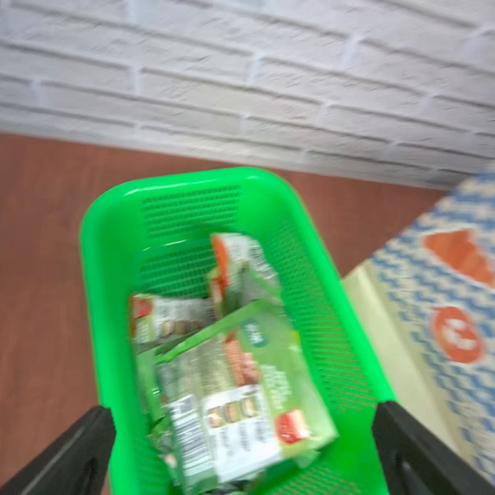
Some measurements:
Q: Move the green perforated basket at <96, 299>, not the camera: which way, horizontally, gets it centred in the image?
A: right
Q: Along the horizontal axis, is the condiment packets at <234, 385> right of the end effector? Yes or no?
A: no
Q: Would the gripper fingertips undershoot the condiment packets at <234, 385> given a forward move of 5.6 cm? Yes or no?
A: yes
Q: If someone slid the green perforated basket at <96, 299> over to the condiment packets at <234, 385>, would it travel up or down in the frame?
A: down
